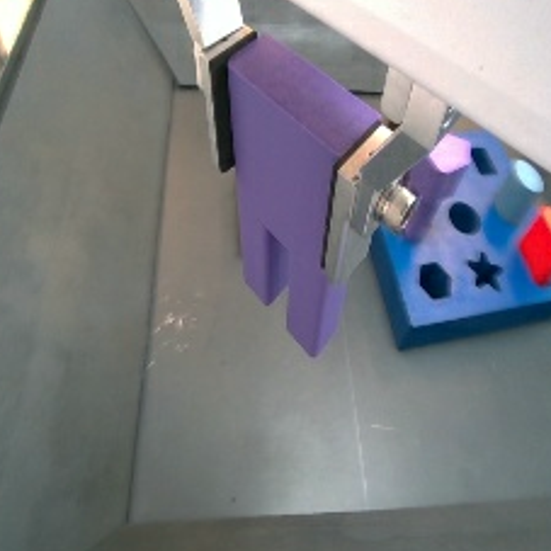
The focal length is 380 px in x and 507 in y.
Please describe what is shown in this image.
A robotic gripper holds a purple block with two prongs above a grey surface, beside a blue board with shaped holes and several coloured pegs.
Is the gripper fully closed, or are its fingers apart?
The gripper's fingers are apart, partly open around an object.
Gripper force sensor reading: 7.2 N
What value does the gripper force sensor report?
The gripper force sensor reports 7.2 N.
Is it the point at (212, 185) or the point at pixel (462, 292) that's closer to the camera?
the point at pixel (462, 292)
